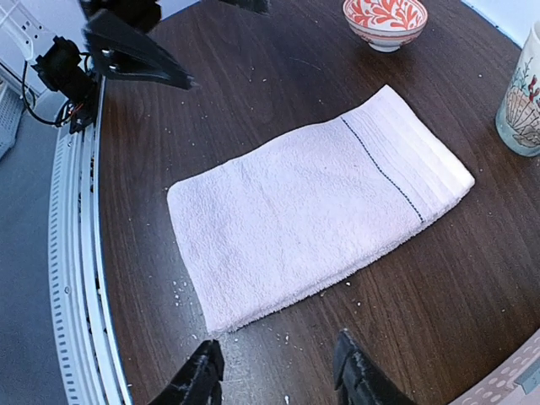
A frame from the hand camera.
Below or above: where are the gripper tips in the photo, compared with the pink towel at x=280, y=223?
In the photo, the gripper tips are below the pink towel at x=280, y=223.
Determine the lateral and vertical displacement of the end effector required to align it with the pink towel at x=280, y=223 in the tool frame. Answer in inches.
Move 0.2 inches right and 1.8 inches down.
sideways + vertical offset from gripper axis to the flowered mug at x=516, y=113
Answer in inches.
You'd move 9.9 inches right and 3.3 inches up.
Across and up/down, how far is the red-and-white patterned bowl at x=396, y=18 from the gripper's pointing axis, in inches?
You'd move 7.0 inches right and 7.8 inches up.
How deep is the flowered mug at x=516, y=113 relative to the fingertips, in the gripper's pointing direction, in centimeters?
17.0 centimeters more.
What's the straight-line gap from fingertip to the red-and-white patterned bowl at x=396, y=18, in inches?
17.3 inches in a straight line.
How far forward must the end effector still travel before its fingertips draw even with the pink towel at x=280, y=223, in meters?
0.186 meters ahead.
